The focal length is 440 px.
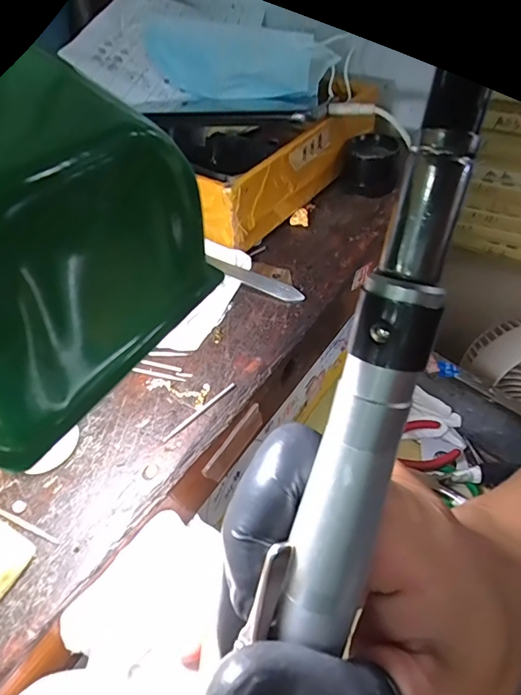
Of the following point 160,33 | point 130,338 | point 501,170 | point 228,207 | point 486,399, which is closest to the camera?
point 130,338

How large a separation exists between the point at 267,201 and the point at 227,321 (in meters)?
0.09

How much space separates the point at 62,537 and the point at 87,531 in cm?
1.0

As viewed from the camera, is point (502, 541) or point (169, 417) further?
point (169, 417)

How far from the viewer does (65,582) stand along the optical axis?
0.17 m

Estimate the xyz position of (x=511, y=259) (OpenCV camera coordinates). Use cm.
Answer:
(33.6, -11.8, 59.4)

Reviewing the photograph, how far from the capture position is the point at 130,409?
22.3 cm

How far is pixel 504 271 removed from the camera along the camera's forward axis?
61.8 centimetres

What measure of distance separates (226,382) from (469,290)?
576 mm

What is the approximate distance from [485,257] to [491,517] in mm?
509

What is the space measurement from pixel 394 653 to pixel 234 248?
22.2 centimetres

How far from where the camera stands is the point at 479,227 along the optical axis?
0.59m

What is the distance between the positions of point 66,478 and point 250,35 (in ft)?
0.99

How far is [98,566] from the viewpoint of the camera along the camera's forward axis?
17.6cm

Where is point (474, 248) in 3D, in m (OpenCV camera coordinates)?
(0.295, -0.137, 0.612)

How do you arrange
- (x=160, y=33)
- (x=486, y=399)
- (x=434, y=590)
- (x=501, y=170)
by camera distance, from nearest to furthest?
(x=434, y=590) → (x=160, y=33) → (x=486, y=399) → (x=501, y=170)

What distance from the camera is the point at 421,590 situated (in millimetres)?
114

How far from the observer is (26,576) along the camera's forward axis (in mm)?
175

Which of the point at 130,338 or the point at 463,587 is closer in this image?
the point at 130,338

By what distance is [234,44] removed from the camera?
31.3 centimetres

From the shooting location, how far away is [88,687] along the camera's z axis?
15.6 cm

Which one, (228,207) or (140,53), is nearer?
(228,207)

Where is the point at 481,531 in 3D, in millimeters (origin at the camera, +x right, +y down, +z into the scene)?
(92, 76, 184)
